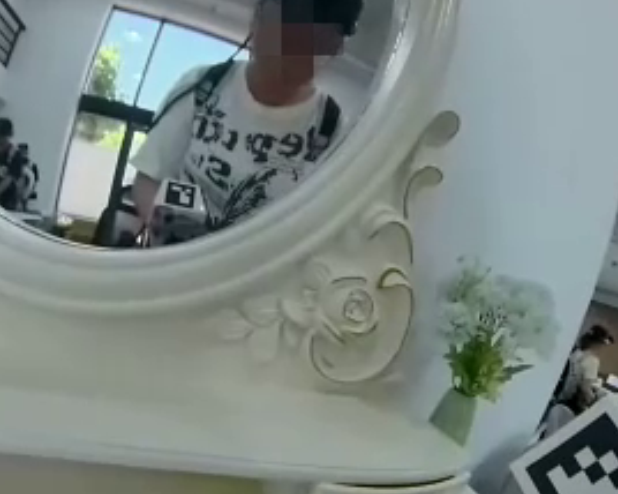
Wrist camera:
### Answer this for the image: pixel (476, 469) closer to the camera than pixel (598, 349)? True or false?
true

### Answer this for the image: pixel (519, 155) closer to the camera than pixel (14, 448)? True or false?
false

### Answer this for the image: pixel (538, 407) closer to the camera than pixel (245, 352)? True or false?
false

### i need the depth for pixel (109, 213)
0.280 metres

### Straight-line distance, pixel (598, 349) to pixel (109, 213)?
3.699 metres

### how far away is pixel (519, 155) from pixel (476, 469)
0.601 metres

